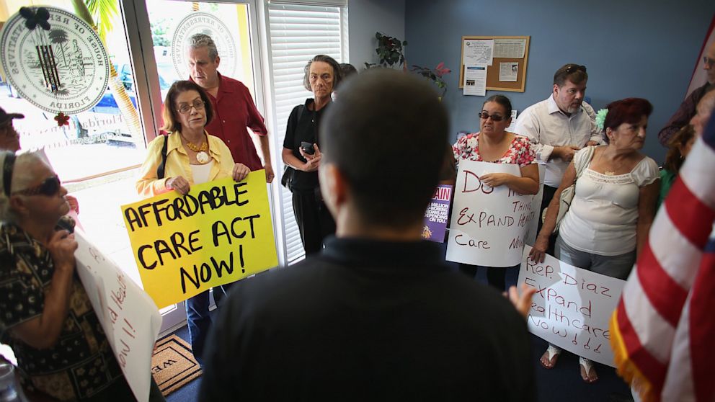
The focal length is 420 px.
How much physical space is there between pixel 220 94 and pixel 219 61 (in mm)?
192

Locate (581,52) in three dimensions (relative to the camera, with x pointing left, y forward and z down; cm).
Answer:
(-174, 323, -115)

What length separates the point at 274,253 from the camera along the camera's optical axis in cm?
230

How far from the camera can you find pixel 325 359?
0.59 metres

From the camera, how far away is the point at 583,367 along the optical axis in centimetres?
231

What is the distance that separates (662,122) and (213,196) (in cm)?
314

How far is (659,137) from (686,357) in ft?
7.06

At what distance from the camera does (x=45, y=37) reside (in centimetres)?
178

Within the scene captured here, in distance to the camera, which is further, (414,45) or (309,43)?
(414,45)

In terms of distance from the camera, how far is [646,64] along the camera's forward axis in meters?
3.01

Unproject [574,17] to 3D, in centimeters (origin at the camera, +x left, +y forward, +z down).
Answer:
(-167, 320, -141)

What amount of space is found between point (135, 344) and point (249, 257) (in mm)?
867

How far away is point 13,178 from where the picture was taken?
1094 millimetres

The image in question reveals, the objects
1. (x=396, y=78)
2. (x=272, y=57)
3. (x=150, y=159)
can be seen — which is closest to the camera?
(x=396, y=78)

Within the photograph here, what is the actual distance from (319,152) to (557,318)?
5.28 ft

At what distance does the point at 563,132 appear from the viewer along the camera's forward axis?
8.96 ft

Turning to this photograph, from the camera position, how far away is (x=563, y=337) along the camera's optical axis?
229 centimetres

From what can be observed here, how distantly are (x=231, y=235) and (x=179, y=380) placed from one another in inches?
36.0

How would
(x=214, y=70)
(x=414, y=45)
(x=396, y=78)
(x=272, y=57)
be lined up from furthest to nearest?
(x=414, y=45)
(x=272, y=57)
(x=214, y=70)
(x=396, y=78)

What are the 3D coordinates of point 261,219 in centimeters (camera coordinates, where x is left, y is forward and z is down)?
(51, 220, 10)

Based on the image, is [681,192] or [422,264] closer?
[422,264]

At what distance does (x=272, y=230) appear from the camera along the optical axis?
2.25 m

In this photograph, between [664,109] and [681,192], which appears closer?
[681,192]
